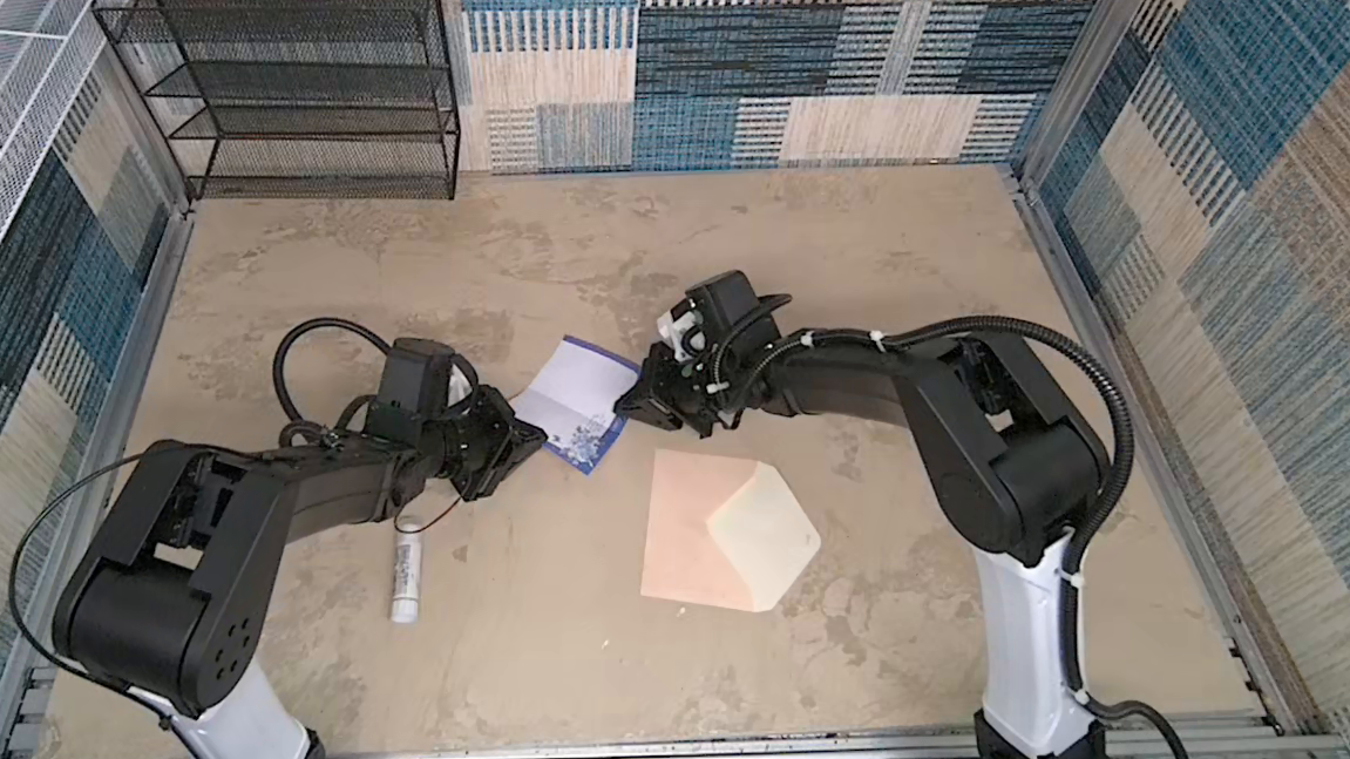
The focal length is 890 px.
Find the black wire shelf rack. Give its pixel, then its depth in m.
(279, 62), 1.116 m
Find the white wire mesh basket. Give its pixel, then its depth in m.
(18, 78), 0.849 m
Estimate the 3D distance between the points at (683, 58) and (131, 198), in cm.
73.1
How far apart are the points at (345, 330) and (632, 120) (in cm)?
50.0
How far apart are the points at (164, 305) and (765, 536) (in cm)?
77.0
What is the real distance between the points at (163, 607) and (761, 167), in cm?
98.6
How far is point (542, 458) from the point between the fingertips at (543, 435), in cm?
2.4
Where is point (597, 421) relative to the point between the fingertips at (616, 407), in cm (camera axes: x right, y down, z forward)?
-2.1, 1.5, -0.6
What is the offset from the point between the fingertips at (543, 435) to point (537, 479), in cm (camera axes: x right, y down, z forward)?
-0.7, 4.8, 0.8
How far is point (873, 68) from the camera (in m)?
1.143
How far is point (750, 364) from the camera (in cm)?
80.2
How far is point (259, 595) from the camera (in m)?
0.506
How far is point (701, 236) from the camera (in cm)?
115.9
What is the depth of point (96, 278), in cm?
106.5
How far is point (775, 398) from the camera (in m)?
0.782
